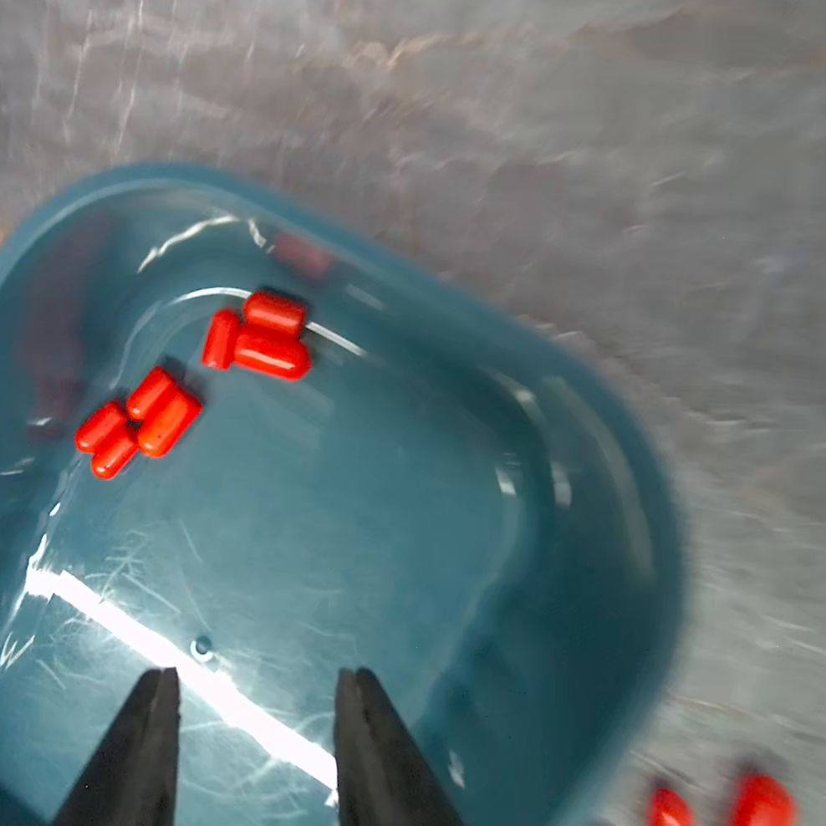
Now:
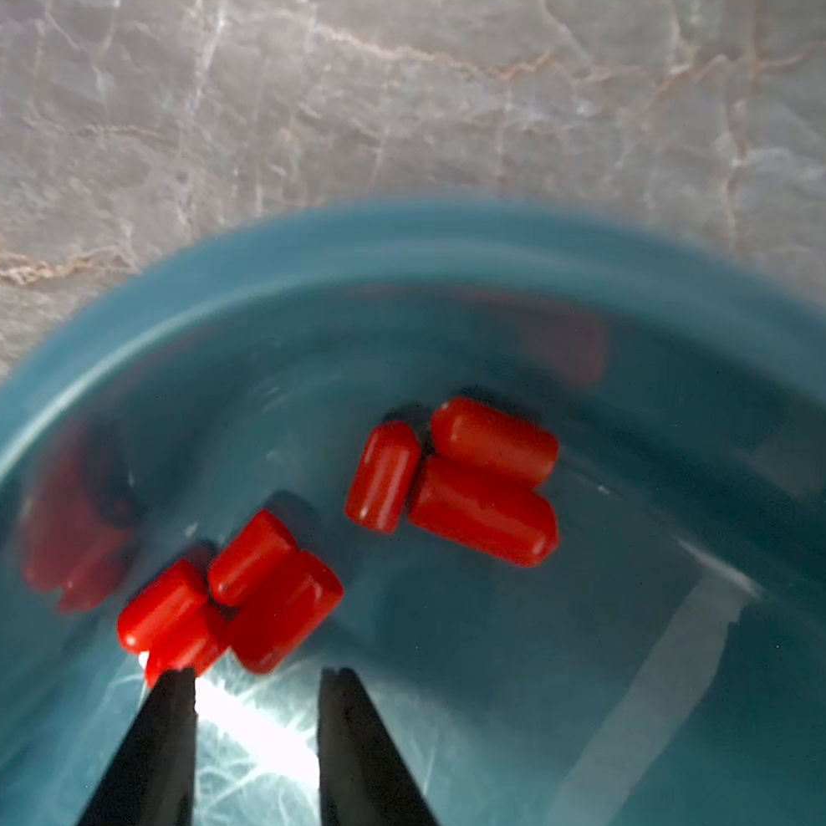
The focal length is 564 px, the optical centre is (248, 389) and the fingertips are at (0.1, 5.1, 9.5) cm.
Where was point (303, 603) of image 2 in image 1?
[180, 415]
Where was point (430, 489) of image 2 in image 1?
[241, 343]
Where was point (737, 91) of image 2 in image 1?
[399, 124]
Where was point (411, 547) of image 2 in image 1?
[235, 377]
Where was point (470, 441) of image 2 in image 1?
[260, 314]
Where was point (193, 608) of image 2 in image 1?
[119, 423]
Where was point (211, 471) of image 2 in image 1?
[126, 346]
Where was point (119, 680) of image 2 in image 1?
[75, 474]
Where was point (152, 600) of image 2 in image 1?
[94, 422]
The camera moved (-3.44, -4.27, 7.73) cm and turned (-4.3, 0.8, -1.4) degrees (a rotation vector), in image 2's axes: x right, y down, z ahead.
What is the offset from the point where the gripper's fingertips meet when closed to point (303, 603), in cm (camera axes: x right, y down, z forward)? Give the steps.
In image 1: (180, 415)
Lens distortion: small
Without the rotation = (180, 415) rotated by (4.3, -0.8, 1.4) degrees = (172, 371)
Shift in y = 371 − 603 = -232 px
Pixels from centre = 371 − 389 = -18 px
Depth = (focal length × move down − pixels from centre × move ahead) / shift = (564 × (-4.27) − (-18) × 7.73) / (-232) = (-2408.28 − (-139.14)) / (-232) = -2269.14 / (-232) = 9.8 cm
Right of the camera ≈ 1.0 cm
Down from the camera ≈ 3.5 cm
From the fingertips = (right, down, depth) − fingertips = (1.0, 3.5, 9.8) − (0.1, 5.1, 9.5) = (0.9, -1.6, 0.3) cm
Between the fingers? maybe
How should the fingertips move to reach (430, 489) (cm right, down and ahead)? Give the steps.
In image 1: (241, 343)
Lens distortion: small
Without the rotation = (241, 343) rotated by (4.3, -0.8, 1.4) degrees = (235, 300)
Shift in x = 235 − 430 = -195 px
Pixels from centre = 235 − 248 = -13 px
Depth = (focal length × move right − pixels from centre × move ahead) / shift = (564 × (-3.44) − (-13) × 7.73) / (-195) = (-1940.16 − (-100.49)) / (-195) = -1839.67 / (-195) = 9.4 cm
Right of the camera = (x − centre x) × depth / focal length = (430 − 248) × 9.4 / 564 = 3.0 cm
Down from the camera = (y − centre y) × depth / focal length = (489 − 389) × 9.4 / 564 = 1.7 cm
From the fingertips = (right, down, depth) − fingertips = (3.0, 1.7, 9.4) − (0.1, 5.1, 9.5) = (2.9, -3.4, -0.1) cm
Between the fingers? no
